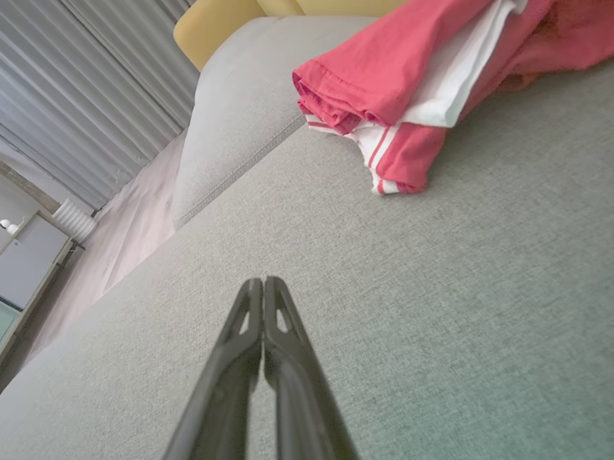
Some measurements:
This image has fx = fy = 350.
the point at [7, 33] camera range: 2.88 meters
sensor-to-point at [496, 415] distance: 0.13 meters
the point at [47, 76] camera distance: 3.12 meters
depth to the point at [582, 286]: 0.14 meters
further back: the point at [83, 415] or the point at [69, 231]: the point at [69, 231]
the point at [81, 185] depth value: 3.68 meters
